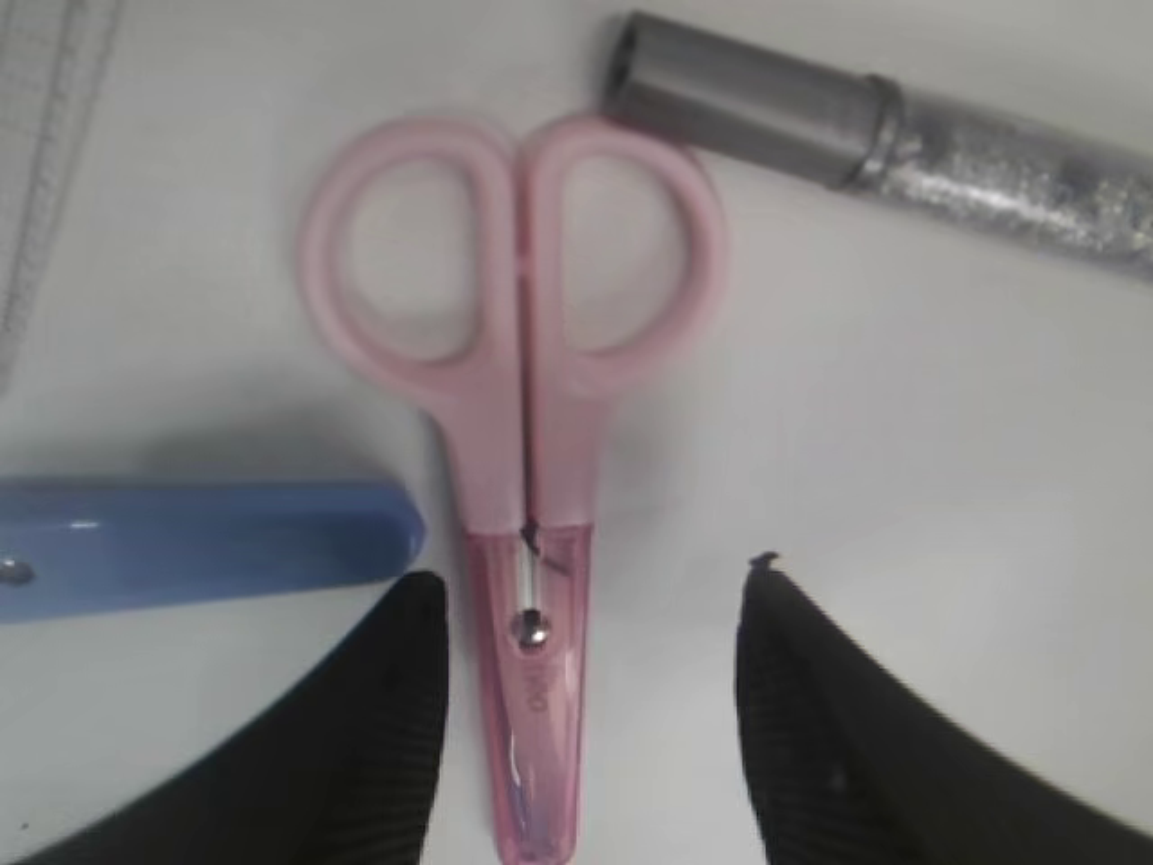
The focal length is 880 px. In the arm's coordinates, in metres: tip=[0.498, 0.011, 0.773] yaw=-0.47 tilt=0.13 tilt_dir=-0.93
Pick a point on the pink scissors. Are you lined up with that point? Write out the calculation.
Pink scissors: at (532, 415)
Going straight down, the gripper lands at: (581, 577)
Gap right in the picture ≈ -0.008 m
Gap up in the picture ≈ 0.026 m
Picture right, in the arm's axes = (cos(yaw), sin(yaw)) = (cos(-0.47), sin(-0.47)) = (0.892, -0.453)
Picture up, in the arm's axes = (-sin(yaw), cos(yaw)) = (0.453, 0.892)
Move = gap right × picture right + gap up × picture up = -0.008 × (0.892, -0.453) + 0.026 × (0.453, 0.892) = (0.005, 0.027) m
Goal = tip + move = (0.498, 0.011) + (0.005, 0.027) = (0.503, 0.038) m
Length of the move = √(0.005² + 0.027²) = 0.027 m
Lined up (within 0.02 m)? 0.027 ≥ 0.02, so no
